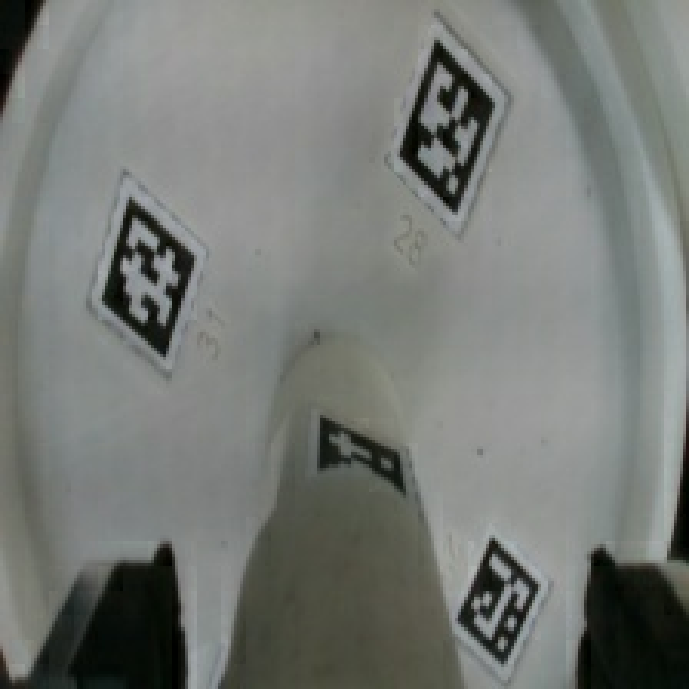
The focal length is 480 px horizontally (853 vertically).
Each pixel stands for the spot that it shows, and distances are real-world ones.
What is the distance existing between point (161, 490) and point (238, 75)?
0.07 meters

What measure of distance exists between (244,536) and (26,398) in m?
0.07

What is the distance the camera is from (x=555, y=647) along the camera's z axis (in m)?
0.17

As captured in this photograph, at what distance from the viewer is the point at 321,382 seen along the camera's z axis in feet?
0.42

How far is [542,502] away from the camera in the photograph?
159 millimetres

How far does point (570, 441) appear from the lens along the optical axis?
156 mm

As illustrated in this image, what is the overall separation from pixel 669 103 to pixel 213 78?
4.67 inches

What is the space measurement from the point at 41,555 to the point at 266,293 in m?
0.08

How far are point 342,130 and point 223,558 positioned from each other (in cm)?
8.4

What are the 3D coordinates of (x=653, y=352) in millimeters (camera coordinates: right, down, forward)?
(89, 2, 143)

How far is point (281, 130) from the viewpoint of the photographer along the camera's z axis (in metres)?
0.14

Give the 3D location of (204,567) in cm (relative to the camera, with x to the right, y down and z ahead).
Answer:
(-4.6, 4.1, 15.5)

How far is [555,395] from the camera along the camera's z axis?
15.3 centimetres

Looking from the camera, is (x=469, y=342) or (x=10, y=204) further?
(x=469, y=342)

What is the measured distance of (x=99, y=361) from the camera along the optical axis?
14.3 centimetres

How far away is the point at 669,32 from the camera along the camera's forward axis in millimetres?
115

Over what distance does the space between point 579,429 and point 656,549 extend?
29mm

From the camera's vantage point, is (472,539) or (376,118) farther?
(472,539)

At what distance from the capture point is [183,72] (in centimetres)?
13.2

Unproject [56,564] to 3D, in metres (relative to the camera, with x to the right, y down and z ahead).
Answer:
(-0.090, 0.039, 0.150)
